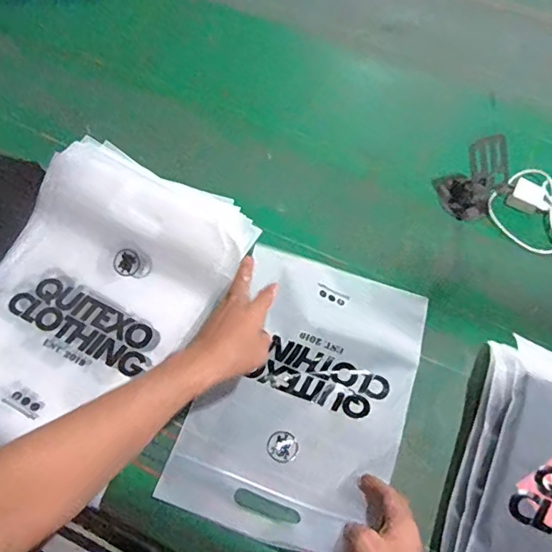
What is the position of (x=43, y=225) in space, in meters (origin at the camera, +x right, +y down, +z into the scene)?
(-0.318, -0.068, 0.669)

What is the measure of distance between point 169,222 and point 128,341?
156mm

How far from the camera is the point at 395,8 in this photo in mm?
1033

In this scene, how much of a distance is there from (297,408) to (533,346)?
0.291 m

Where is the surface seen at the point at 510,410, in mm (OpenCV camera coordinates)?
(252, 148, 566)

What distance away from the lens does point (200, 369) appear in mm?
500

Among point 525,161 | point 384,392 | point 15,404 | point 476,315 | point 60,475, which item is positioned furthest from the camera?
point 525,161

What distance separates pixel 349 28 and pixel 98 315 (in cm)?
72.2

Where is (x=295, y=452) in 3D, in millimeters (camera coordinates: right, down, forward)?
(21, 211, 594)

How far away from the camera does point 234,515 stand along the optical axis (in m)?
0.554

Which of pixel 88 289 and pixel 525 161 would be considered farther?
pixel 525 161

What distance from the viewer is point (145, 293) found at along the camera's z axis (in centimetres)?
64.1

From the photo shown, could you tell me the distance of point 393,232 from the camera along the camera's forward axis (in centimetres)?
76.2

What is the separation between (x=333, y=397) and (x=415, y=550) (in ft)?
0.639

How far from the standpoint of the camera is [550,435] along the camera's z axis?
1.809 ft

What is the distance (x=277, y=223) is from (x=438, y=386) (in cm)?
30.6

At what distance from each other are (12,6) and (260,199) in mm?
616

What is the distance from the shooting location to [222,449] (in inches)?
22.90

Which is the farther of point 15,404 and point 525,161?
point 525,161

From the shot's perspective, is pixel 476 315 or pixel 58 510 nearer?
pixel 58 510

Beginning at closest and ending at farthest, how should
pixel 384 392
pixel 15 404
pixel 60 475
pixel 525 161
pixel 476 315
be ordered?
pixel 60 475 < pixel 15 404 < pixel 384 392 < pixel 476 315 < pixel 525 161

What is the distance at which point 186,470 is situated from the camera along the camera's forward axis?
564 mm

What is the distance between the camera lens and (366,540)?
0.478m
